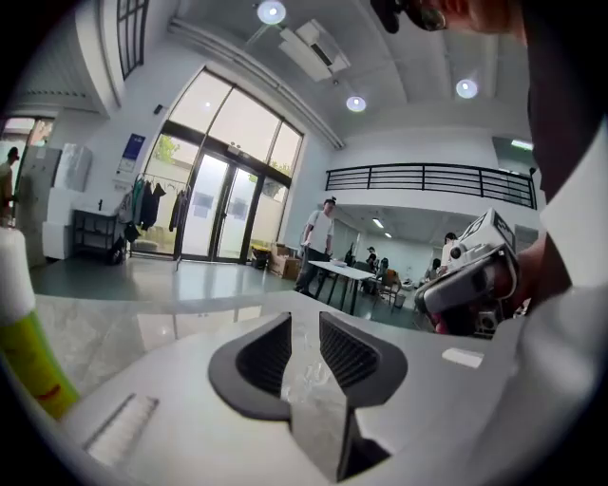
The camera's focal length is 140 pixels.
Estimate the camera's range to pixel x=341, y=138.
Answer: roughly 4.371 meters
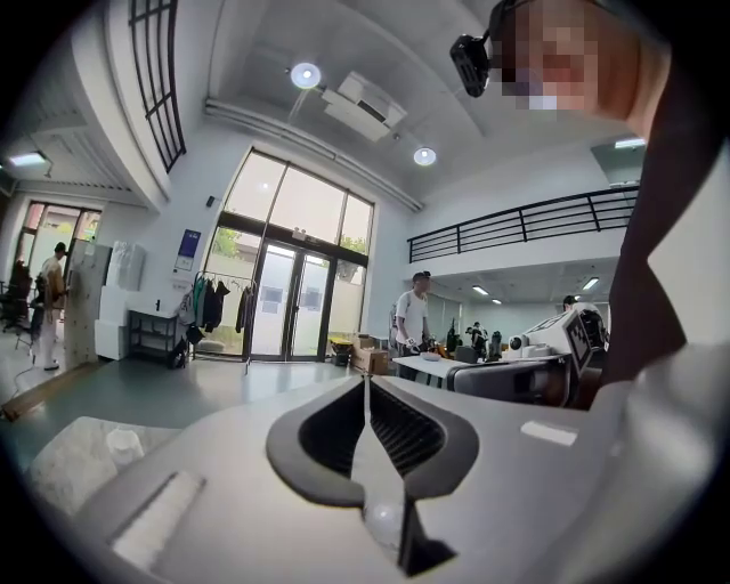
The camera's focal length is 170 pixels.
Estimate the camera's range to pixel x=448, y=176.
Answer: roughly 3.975 meters
